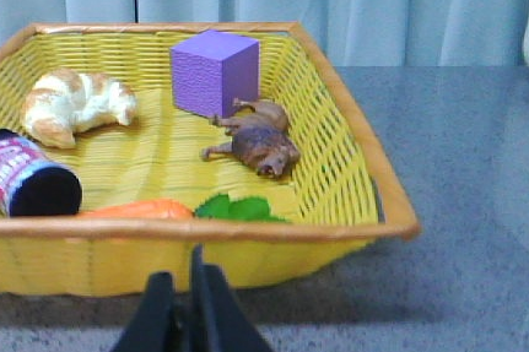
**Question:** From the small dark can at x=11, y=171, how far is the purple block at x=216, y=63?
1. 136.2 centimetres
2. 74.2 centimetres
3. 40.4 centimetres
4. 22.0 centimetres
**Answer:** 4. 22.0 centimetres

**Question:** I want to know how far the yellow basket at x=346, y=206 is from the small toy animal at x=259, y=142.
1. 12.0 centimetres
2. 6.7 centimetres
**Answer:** 1. 12.0 centimetres

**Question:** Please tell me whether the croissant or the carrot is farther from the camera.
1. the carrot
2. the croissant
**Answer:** 2. the croissant

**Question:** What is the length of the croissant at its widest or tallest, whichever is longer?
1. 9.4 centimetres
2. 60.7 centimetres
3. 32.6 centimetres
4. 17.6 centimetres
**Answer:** 1. 9.4 centimetres

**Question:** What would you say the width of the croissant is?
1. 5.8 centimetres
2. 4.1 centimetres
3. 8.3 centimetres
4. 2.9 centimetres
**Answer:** 1. 5.8 centimetres

